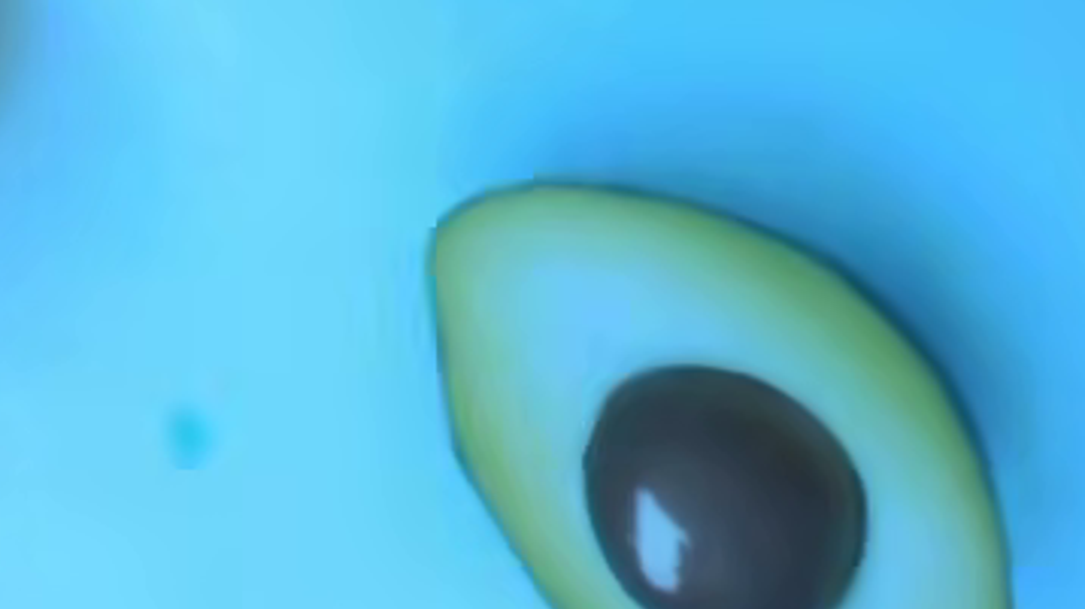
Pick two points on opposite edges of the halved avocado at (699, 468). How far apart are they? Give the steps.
True size ~ 6.2 cm
Edges: (534, 575), (904, 338)
Apparent size = sqrt((904 - 534)**2 + (575 - 338)**2) = 439 px
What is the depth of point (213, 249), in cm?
27.6
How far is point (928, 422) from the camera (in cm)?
23.6
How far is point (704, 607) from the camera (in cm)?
23.4
